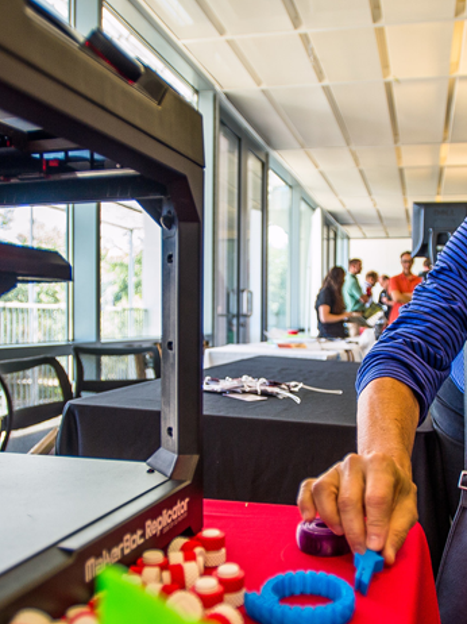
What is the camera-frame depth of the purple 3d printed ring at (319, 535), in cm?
58.8
